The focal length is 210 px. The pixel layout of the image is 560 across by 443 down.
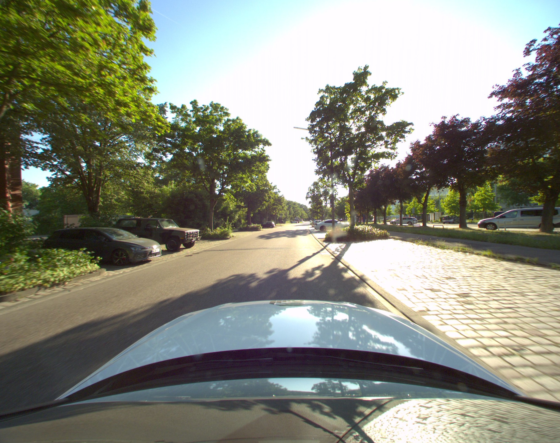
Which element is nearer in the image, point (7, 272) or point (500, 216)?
point (7, 272)

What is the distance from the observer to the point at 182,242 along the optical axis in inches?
477

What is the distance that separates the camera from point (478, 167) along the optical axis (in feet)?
55.9

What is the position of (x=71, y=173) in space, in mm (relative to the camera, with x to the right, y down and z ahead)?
(-20154, -4364, 19908)

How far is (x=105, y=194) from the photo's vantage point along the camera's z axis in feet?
76.3

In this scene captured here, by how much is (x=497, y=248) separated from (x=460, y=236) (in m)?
4.16

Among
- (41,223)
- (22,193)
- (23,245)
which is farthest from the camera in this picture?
(22,193)

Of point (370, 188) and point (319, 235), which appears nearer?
point (319, 235)

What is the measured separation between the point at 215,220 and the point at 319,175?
70.1 ft

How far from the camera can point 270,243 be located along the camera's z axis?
48.8ft

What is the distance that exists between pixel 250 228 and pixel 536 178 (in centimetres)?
3160

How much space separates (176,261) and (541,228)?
20529 millimetres

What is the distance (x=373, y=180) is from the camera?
37.2m

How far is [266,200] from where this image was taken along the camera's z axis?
38.3 meters

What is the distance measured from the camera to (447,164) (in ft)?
63.0

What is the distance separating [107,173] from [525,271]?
2540 centimetres

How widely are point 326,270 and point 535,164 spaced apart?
1611 centimetres

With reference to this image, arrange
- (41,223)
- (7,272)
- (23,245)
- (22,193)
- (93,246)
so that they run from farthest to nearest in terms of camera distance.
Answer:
1. (22,193)
2. (41,223)
3. (93,246)
4. (23,245)
5. (7,272)

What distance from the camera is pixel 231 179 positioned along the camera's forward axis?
22.3 metres

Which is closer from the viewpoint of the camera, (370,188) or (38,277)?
(38,277)

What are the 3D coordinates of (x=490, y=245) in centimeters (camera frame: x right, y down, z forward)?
(886, 107, 898)

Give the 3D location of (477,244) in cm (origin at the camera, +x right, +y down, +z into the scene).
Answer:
(857, 108, 927)

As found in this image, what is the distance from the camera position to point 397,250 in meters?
9.43
